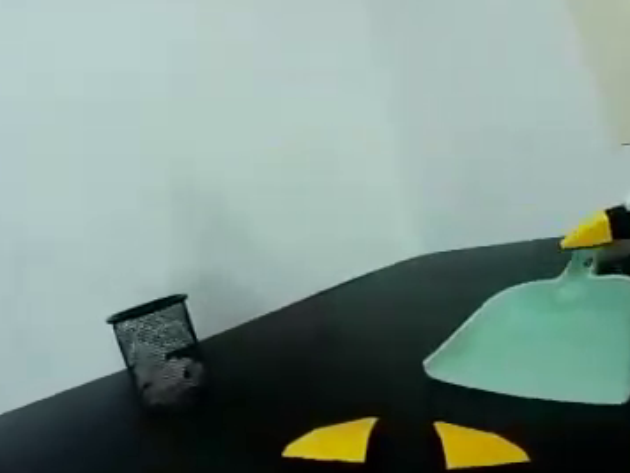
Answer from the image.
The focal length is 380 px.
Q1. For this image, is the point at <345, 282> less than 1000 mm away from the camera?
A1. Yes.

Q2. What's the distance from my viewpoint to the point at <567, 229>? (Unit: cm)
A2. 57.9 cm.

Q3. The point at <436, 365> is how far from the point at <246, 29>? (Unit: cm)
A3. 73.8 cm.

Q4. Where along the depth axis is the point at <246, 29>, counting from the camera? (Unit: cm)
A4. 70.2 cm.

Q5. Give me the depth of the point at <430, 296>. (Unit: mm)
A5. 465 mm.

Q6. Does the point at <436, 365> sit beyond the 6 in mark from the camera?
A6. Yes.

